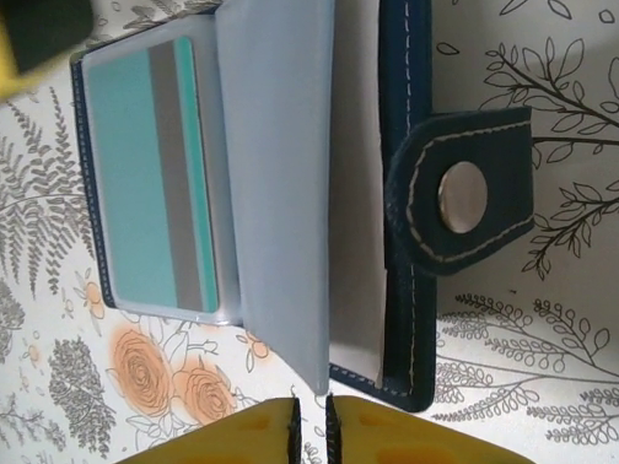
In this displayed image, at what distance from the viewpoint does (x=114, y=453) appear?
231 millimetres

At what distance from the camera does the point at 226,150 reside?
14.5 cm

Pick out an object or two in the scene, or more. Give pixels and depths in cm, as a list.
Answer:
- table (575, 88): 10.0 cm
- teal card (151, 174): 16.2 cm
- card holder (409, 88): 9.0 cm

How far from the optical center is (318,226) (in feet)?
0.30

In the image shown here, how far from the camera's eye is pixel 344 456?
6.7cm

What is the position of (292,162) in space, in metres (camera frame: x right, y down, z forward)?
(-0.004, -0.015, 0.101)

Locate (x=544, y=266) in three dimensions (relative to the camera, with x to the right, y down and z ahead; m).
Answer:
(0.054, 0.008, 0.109)

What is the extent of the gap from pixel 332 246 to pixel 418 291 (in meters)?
0.02

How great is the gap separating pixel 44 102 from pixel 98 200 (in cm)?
6.8

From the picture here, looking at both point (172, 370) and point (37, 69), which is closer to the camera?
point (37, 69)

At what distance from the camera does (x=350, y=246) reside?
10.2cm

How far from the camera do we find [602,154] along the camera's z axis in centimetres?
9.9

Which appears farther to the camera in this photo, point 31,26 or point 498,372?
point 498,372

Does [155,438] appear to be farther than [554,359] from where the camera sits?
Yes

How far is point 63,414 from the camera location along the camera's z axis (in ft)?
0.84

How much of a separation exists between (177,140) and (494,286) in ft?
0.34

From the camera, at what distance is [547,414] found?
11.3cm

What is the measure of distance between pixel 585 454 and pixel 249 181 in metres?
0.10
